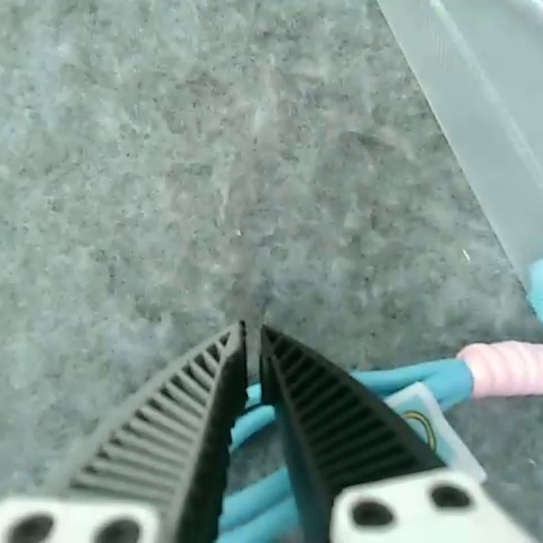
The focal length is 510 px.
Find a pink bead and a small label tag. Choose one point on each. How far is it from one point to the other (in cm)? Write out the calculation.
Pink bead: at (517, 368), depth ≈ 14.2 cm
Small label tag: at (420, 412), depth ≈ 12.3 cm
Gap across the image ≈ 3.2 cm
Depth gap = 14.2 − 12.3 = 1.9 cm
Distance = √(gap across the image² + depth gap²) = √(3.2² + 1.9²) = 3.7 cm
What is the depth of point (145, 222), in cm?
15.5
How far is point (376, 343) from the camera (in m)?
0.15
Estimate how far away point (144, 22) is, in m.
0.17
